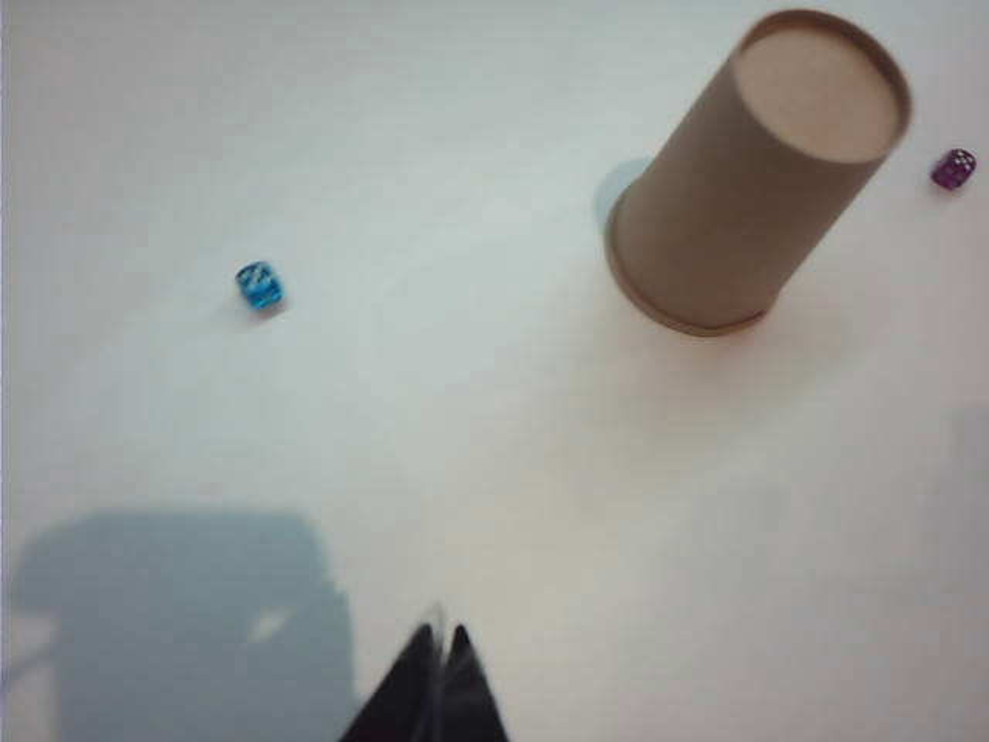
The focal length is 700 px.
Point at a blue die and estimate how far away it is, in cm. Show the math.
Position in the image: (258, 285)
Endpoints: (249, 264), (269, 305)
Size in pixels = √((269 - 249)² + (305 - 264)²) = 46 px
Actual size ≈ 1.5 cm
Depth = focal length × actual size / size in pixels = 700 × 1.5 / 46 = 22.8 cm
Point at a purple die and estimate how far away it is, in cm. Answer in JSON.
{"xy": [955, 166], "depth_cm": 30.1}
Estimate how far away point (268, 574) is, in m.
0.219
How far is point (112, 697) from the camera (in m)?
0.202
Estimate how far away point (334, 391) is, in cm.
24.1
